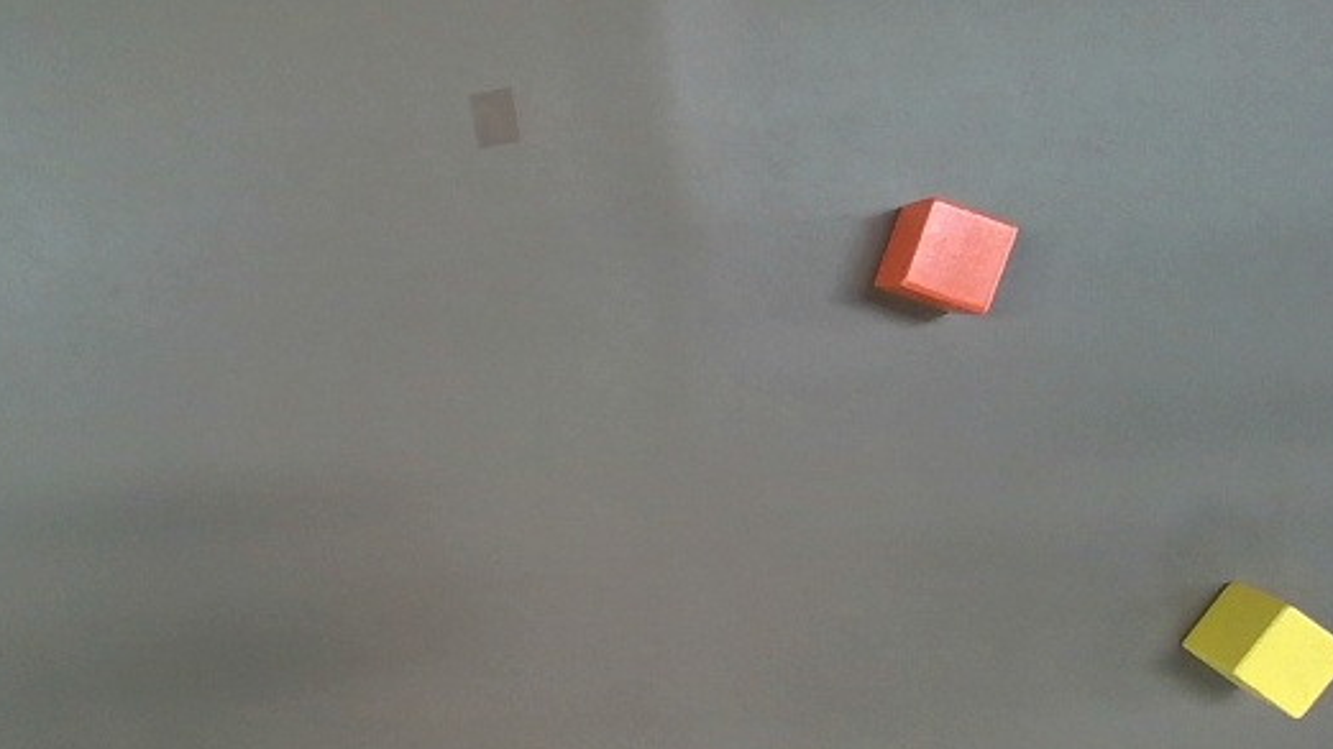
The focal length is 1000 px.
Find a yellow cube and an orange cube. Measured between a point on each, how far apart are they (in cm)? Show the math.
Yellow cube: pixel (1257, 640), depth ≈ 55.1 cm
Orange cube: pixel (945, 251), depth ≈ 51.6 cm
Gap in the image plane ≈ 28.5 cm
Depth gap = 55.1 - 51.6 = 3.5 cm
Distance = sqrt(gap in the image plane^2 + depth gap^2) = sqrt(28.5^2 + 3.5^2) = 28.7 cm
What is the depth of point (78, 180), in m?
0.552
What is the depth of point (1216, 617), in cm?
58.2
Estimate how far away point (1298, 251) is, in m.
0.562
